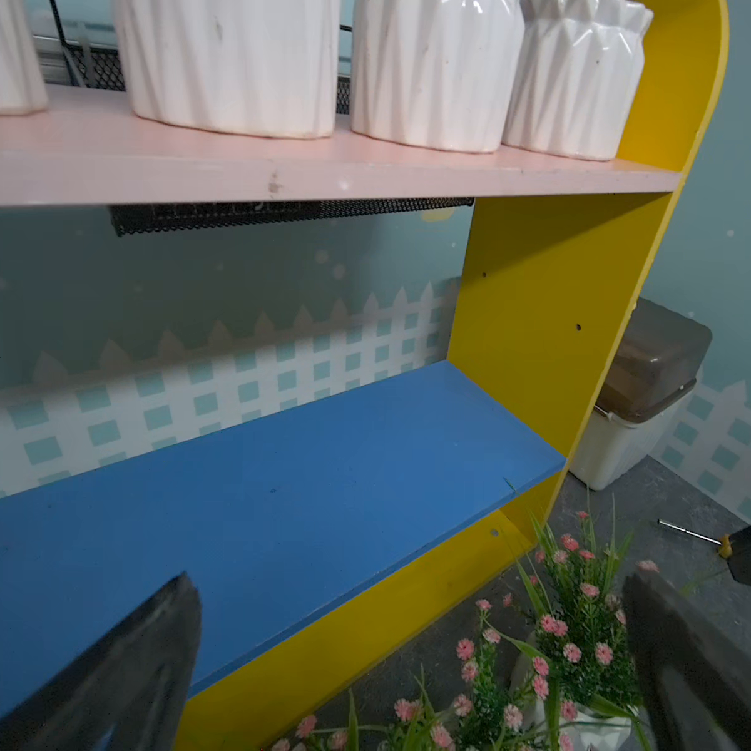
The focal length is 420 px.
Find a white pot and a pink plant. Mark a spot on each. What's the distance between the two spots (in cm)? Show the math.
White pot: pixel (230, 66), depth ≈ 15.7 cm
Pink plant: pixel (514, 718), depth ≈ 23.1 cm
Difference across the image ≈ 31.3 cm
Depth difference = 23.1 − 15.7 = 7.4 cm
Distance = √(difference across the image² + depth difference²) = √(31.3² + 7.4²) = 32.2 cm
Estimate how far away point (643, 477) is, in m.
0.630
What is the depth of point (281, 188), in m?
0.140
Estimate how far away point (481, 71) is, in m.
0.204
